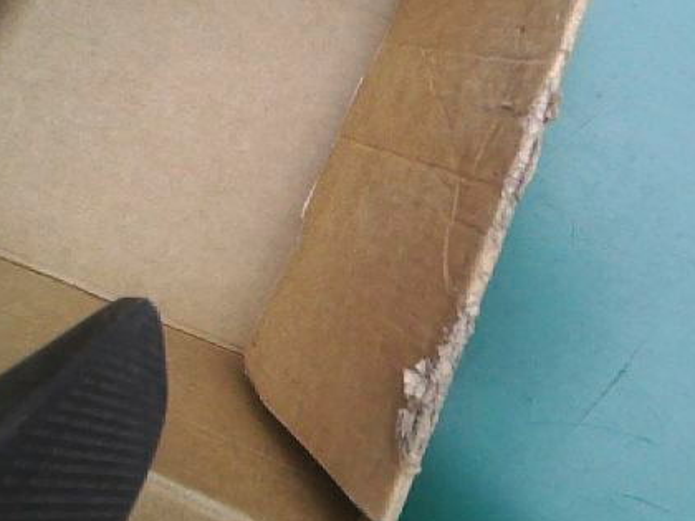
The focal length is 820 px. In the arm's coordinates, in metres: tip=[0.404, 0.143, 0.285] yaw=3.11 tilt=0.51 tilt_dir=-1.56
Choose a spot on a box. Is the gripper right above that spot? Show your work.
Box: at (245, 91)
Where the gripper would land: (444, 326)
Gap right in the image: about -0.079 m
Gap up in the image: about 0.079 m
Image right, in the arm's axes = (cos(yaw), sin(yaw)) = (cos(3.11), sin(3.11)) = (-1.000, 0.032)
Image up, in the arm's axes = (-sin(yaw), cos(yaw)) = (-0.032, -1.000)
Move = gap right * image right + gap up * image up = -0.079 * (-1.000, 0.032) + 0.079 * (-0.032, -1.000) = (0.076, -0.082) m
Goal = tip + move = (0.404, 0.143) + (0.076, -0.082) = (0.480, 0.061) m
Length of the move = sqrt(0.076^2 + (-0.082)^2) = 0.112 m
Lined up (within 0.02 m)? 0.112 >= 0.02, so no
